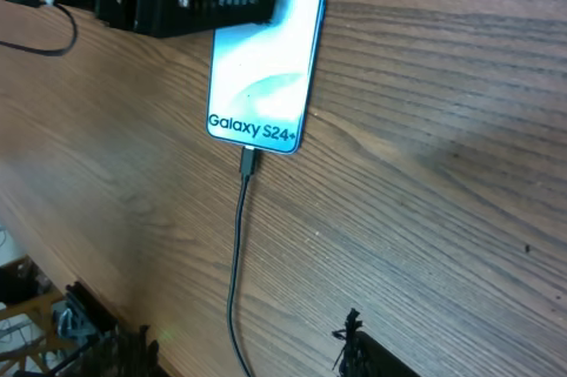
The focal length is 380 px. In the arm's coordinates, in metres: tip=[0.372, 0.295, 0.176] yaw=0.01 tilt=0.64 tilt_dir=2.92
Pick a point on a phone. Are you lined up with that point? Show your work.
Phone: pixel (265, 52)
Going straight down, the gripper lands at: (421, 197)
Error right in the picture ≈ -0.113 m
Error up in the picture ≈ 0.089 m
Picture right, in the arm's axes = (cos(yaw), sin(yaw)) = (cos(0.01), sin(0.01)) = (1.000, 0.010)
Picture up, in the arm's axes = (-sin(yaw), cos(yaw)) = (-0.010, 1.000)
Move = error right · picture right + error up · picture up = -0.113 · (1.000, 0.010) + 0.089 · (-0.010, 1.000) = (-0.114, 0.088) m
Target = tip + move = (0.372, 0.295) + (-0.114, 0.088) = (0.258, 0.383) m
Length of the move = √((-0.114)² + 0.088²) = 0.144 m
Lined up (within 0.02 m)? 0.144 ≥ 0.02, so no
